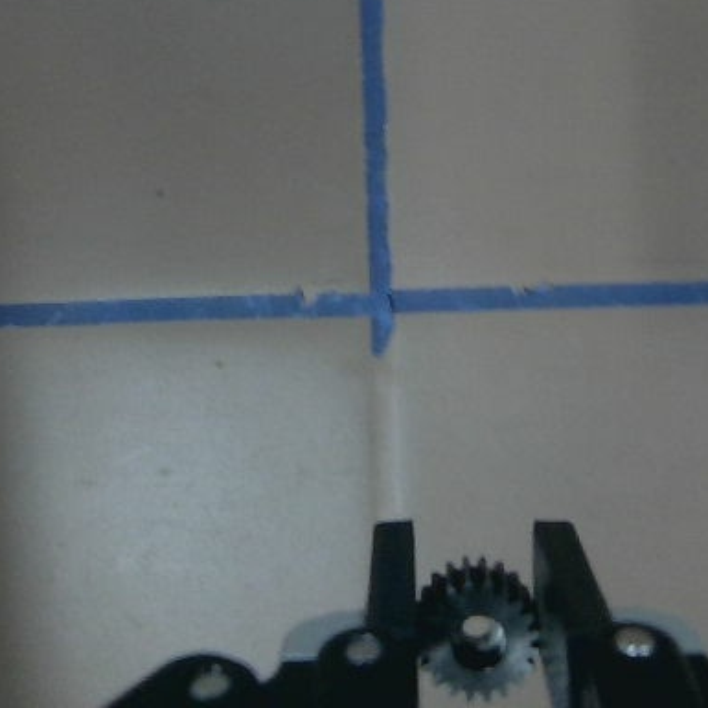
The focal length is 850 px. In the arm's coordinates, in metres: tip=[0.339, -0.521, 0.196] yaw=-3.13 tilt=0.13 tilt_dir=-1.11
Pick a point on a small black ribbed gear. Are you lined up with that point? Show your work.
Small black ribbed gear: at (477, 616)
Spot straight below the gripper: (474, 580)
Gap right in the picture ≈ 0.001 m
Gap up in the picture ≈ -0.004 m
Picture right, in the arm's axes = (cos(yaw), sin(yaw)) = (cos(-3.13), sin(-3.13)) = (-1.000, -0.012)
Picture up, in the arm's axes = (-sin(yaw), cos(yaw)) = (0.012, -1.000)
Move = gap right × picture right + gap up × picture up = 0.001 × (-1.000, -0.012) + (-0.004) × (0.012, -1.000) = (-0.001, 0.004) m
Target = tip + move = (0.339, -0.521) + (-0.001, 0.004) = (0.338, -0.517) m
Length of the move = √((-0.001)² + 0.004²) = 0.004 m
Lined up (within 0.02 m)? 0.004 < 0.02, so yes
